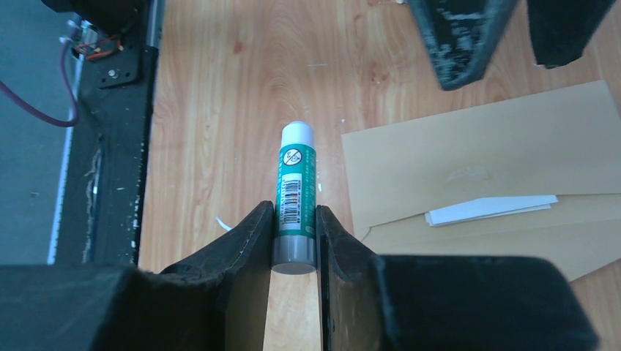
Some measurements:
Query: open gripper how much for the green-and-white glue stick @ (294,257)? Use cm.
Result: 1.8
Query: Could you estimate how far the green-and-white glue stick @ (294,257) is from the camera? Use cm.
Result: 12.4
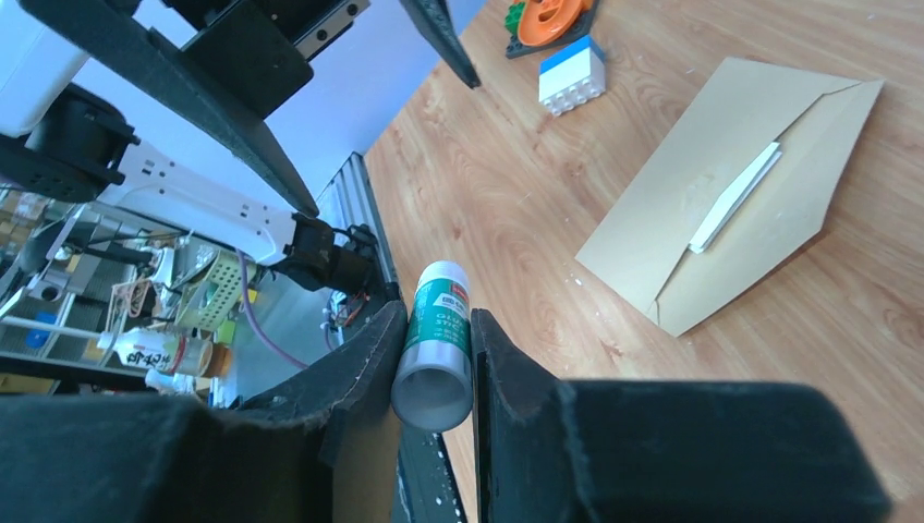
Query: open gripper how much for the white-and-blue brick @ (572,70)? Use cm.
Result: 7.8
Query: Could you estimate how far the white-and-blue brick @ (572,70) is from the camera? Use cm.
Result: 49.5
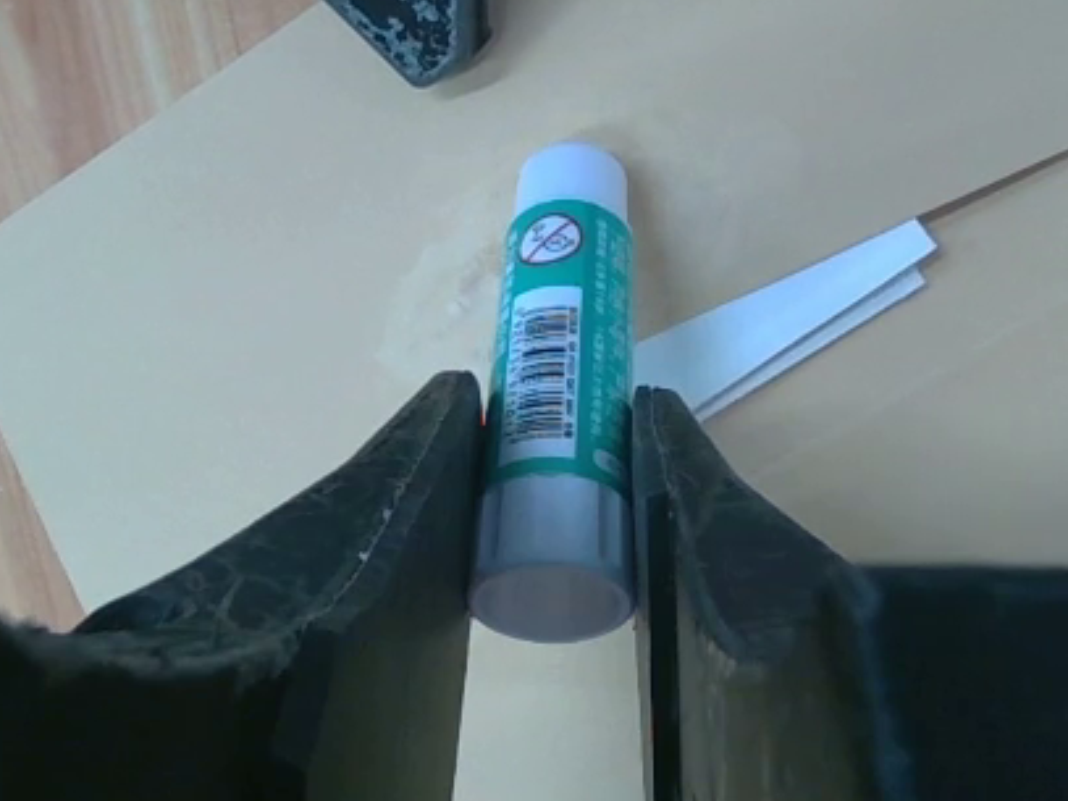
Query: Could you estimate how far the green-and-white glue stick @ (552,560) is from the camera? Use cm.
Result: 12.3
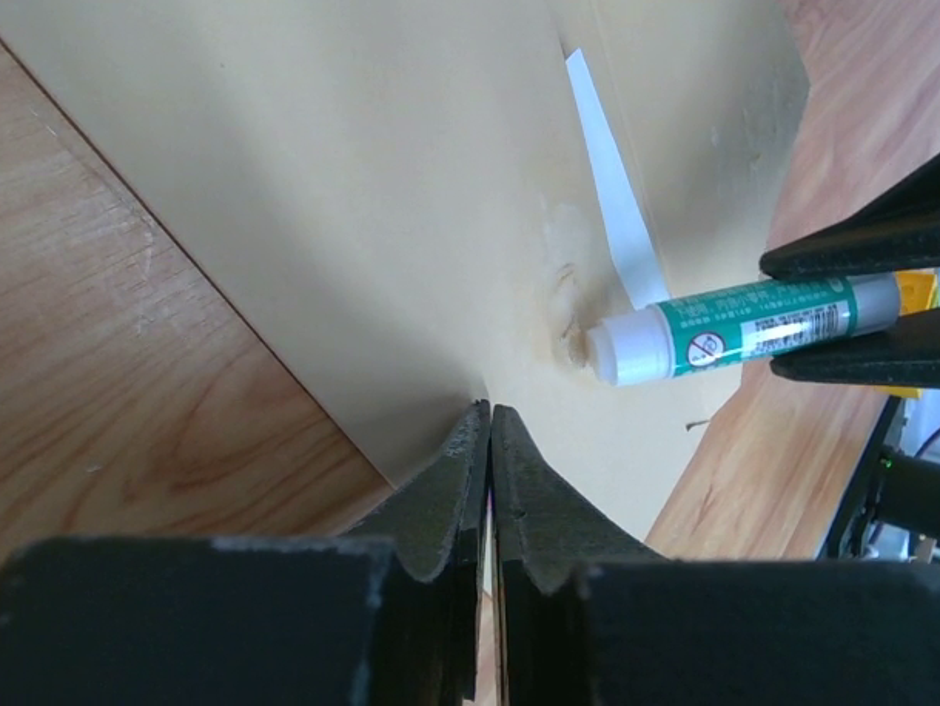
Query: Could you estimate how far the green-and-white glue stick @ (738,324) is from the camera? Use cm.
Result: 15.8
